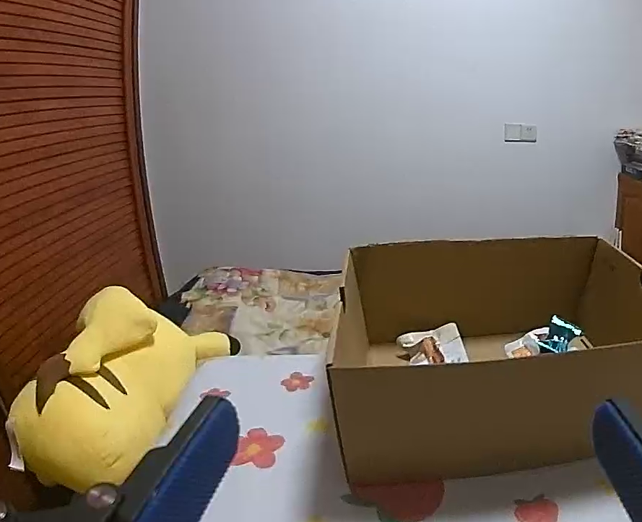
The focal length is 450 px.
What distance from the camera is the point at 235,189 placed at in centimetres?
222.0

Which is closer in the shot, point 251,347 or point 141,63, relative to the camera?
point 251,347

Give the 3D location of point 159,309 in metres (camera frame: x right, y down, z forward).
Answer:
(-0.491, 0.140, 1.273)

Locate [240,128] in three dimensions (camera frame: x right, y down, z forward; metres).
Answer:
(-0.418, -0.648, 2.113)

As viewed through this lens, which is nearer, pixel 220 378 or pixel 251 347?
pixel 220 378

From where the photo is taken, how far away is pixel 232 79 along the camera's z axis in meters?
2.033

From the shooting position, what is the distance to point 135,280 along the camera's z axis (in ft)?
3.917

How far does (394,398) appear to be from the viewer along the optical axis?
284mm

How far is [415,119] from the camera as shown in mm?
2020

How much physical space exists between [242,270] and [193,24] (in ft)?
4.406

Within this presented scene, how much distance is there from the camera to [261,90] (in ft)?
6.695

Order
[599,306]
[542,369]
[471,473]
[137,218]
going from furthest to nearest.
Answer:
[137,218]
[599,306]
[471,473]
[542,369]

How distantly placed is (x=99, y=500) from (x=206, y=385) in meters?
0.436

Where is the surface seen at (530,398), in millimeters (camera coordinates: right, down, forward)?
(143, 97, 273)

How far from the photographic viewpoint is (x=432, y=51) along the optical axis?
1898 millimetres

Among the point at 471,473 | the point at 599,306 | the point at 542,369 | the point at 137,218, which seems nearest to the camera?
the point at 542,369

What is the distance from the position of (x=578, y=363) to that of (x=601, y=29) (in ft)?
7.549

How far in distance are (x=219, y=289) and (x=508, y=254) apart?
3.498 ft

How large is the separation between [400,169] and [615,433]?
6.925ft

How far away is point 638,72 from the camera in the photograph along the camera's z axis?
1757 mm

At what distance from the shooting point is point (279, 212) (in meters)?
2.243

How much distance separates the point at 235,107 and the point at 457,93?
1.079 meters

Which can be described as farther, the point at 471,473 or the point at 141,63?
the point at 141,63
